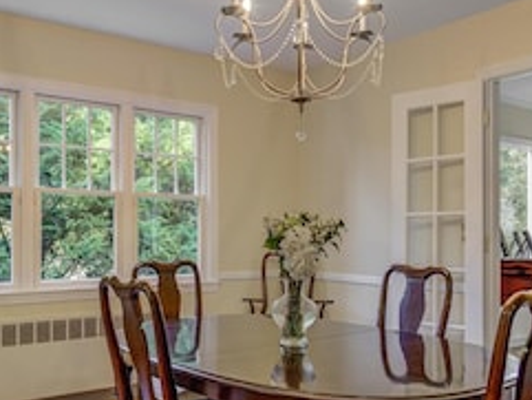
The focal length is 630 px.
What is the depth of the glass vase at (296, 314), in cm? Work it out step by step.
Endpoints: (294, 281), (294, 350)
True size ~ 25.2 cm
Size in the image = 350 - 281 = 69 px
Depth = focal length * true size / size in the image = 630 * 25.2 / 69 = 230.1 cm
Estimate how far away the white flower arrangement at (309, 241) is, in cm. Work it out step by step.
Endpoints: (263, 244), (341, 243)
True size ~ 27.2 cm
Size in the image = sqrt((341 - 263)**2 + (244 - 243)**2) = 78 px
Depth = focal length * true size / size in the image = 630 * 27.2 / 78 = 219.7 cm
